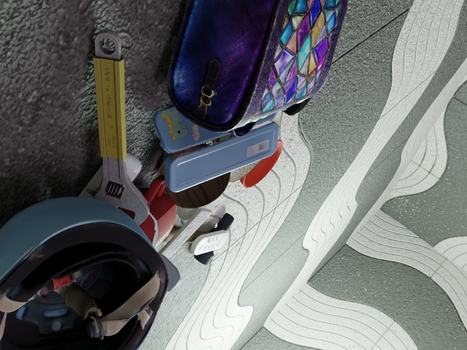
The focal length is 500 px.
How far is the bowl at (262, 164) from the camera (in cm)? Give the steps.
Edges: (283, 145), (243, 186)
Real span ≈ 11.7 cm
Span in pixels = √((283 − 243)² + (186 − 145)²) = 57 px
Distance = focal length × real span ÷ span in pixels = 500 × 11.7 ÷ 57 = 102.6 cm
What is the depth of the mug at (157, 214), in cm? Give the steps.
Edges: (158, 176), (158, 244)
Real span ≈ 10.0 cm
Span in pixels = 244 − 176 = 68 px
Distance = focal length × real span ÷ span in pixels = 500 × 10.0 ÷ 68 = 73.5 cm
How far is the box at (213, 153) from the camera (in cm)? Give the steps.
Edges: (156, 133), (279, 133)
Real span ≈ 18.2 cm
Span in pixels = 279 − 156 = 123 px
Distance = focal length × real span ÷ span in pixels = 500 × 18.2 ÷ 123 = 74.0 cm
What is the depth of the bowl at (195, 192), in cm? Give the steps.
Edges: (169, 154), (213, 201)
Real span ≈ 10.4 cm
Span in pixels = √((213 − 169)² + (201 − 154)²) = 64 px
Distance = focal length × real span ÷ span in pixels = 500 × 10.4 ÷ 64 = 81.2 cm
